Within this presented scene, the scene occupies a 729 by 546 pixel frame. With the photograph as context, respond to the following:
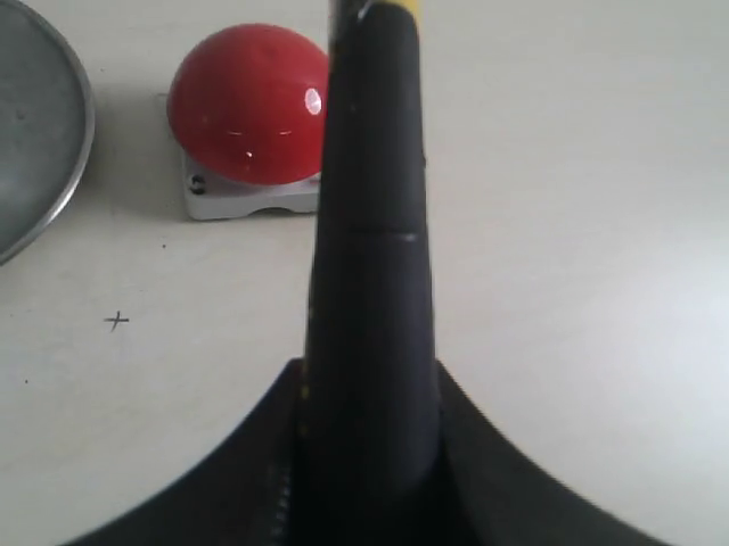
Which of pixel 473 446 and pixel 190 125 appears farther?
pixel 190 125

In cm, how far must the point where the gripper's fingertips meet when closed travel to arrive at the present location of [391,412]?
4.3

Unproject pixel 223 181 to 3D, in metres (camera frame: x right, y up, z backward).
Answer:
(-0.068, 0.032, -0.274)

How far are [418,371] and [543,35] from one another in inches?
15.98

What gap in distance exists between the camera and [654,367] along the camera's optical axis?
321mm

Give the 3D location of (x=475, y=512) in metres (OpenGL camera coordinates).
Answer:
(0.013, -0.029, -0.062)

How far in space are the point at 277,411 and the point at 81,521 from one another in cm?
19.3

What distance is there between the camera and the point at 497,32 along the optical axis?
0.414 meters

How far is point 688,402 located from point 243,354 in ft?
0.808

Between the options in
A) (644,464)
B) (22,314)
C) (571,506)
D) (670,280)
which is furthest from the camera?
(670,280)

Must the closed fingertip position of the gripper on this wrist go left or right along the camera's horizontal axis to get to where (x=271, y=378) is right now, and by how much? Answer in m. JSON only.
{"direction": "left", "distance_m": 0.045}

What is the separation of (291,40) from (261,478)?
0.236 m

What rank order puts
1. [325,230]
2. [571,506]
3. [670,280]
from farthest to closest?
[670,280]
[325,230]
[571,506]

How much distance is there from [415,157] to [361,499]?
0.178ft

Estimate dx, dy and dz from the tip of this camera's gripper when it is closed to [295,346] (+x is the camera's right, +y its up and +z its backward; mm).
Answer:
(-35, -17, -159)

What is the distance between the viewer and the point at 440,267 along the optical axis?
317 mm

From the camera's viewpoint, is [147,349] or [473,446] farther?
[147,349]

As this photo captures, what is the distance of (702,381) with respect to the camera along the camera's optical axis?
324 mm

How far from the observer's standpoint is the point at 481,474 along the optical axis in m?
0.073

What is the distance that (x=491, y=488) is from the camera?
0.070 metres

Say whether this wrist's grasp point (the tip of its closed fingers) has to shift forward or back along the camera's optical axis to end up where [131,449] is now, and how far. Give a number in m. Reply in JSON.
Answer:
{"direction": "forward", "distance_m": 0.123}

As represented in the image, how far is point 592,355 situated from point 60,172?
11.59 inches

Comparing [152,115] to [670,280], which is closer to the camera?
[152,115]

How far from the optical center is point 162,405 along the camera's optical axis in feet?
0.831

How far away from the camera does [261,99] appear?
254 mm

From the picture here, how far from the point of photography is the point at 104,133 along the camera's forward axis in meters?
0.305

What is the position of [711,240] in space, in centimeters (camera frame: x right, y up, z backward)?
(22.9, 0.5, -37.2)
